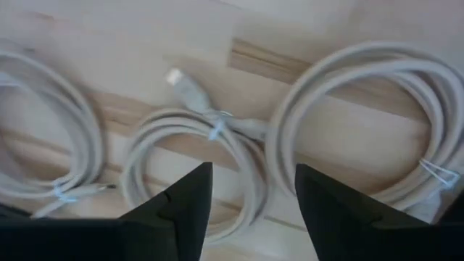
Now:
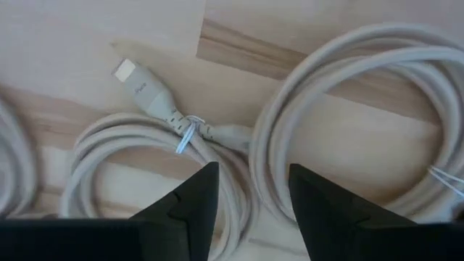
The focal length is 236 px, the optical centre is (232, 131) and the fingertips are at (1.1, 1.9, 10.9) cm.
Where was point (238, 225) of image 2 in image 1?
[255, 204]
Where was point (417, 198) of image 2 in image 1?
[409, 185]
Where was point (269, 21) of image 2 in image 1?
[284, 39]
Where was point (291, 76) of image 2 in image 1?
[299, 81]
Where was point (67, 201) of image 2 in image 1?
[125, 177]
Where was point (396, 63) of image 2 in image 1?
[384, 72]
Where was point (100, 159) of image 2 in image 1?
[150, 144]
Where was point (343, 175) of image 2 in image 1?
[345, 164]
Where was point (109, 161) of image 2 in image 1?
[157, 145]
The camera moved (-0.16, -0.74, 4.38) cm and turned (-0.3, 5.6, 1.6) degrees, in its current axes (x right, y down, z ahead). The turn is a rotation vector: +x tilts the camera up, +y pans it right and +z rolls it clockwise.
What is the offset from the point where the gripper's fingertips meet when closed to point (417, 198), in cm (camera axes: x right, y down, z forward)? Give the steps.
Same point in image 1: (409, 185)
Lens distortion: small
Without the rotation = (409, 185) rotated by (0.3, -5.6, -1.6) degrees = (376, 176)
Shift in x = 376 - 417 = -41 px
Pixels from centre = 376 - 232 = 144 px
Depth = (focal length × move right - pixels from centre × move ahead) / shift = (236 × (-0.16) - 144 × 4.38) / (-41) = (-37.76 - 630.72) / (-41) = -668.48 / (-41) = 16.3 cm
Right of the camera ≈ 13.0 cm
Down from the camera ≈ 4.6 cm
From the fingertips = (right, down, depth) - fingertips = (13.0, 4.6, 16.3) - (1.1, 1.9, 10.9) = (11.9, 2.7, 5.4) cm
Between the fingers? no
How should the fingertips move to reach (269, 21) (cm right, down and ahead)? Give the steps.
Same point in image 1: (284, 39)
Lens distortion: small
Without the rotation = (284, 39) rotated by (0.3, -5.6, -1.6) degrees = (258, 38)
Shift in y = 38 - 21 = 17 px
Pixels from centre = 38 - 131 = -93 px
Depth = (focal length × move down - pixels from centre × move ahead) / shift = (236 × (-0.74) - (-93) × 4.38) / 17 = (-174.64 - (-407.34)) / 17 = 232.7 / 17 = 13.7 cm
Right of the camera = (x - centre x) × depth / focal length = (269 - 232) × 13.7 / 236 = 2.1 cm
Down from the camera = (y - centre y) × depth / focal length = (21 - 131) × 13.7 / 236 = -6.4 cm
From the fingertips = (right, down, depth) - fingertips = (2.1, -6.4, 13.7) - (1.1, 1.9, 10.9) = (1.0, -8.3, 2.8) cm
Between the fingers? no
